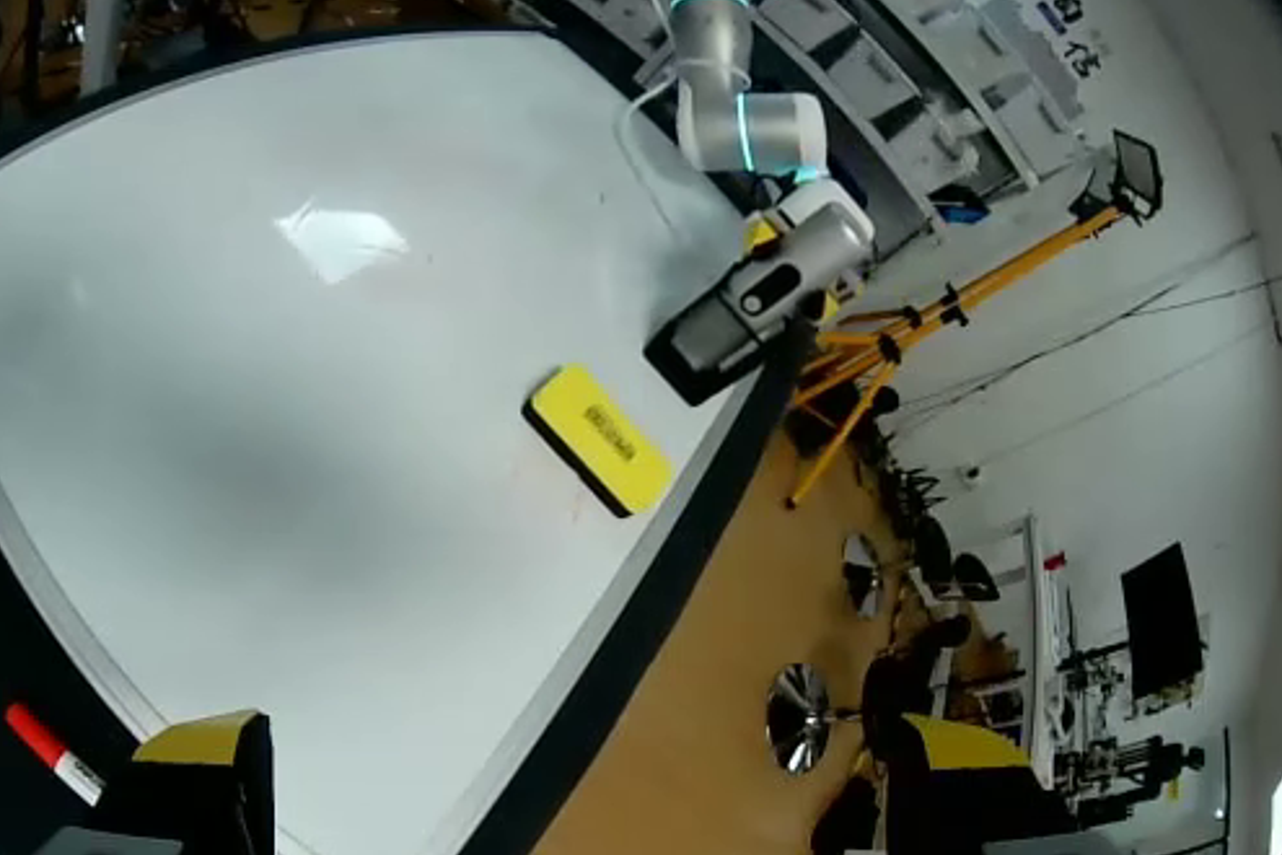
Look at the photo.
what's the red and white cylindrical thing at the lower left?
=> A marker pen
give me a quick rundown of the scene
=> A robot workspace in a white-walled room, with a large glossy white surface filling much of the view and another robot arm reaching in from the top. Gripper fingers with yellow tips show along the bottom edge. Stools and assorted equipment stand in the background on a brownish floor.
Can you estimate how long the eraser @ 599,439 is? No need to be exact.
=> 114 mm
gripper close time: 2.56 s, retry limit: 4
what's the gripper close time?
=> 2.56 s
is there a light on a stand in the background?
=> Yes, there's one on a stand by the wall.
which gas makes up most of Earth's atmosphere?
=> Nitrogen
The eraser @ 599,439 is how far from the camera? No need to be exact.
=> 368 mm
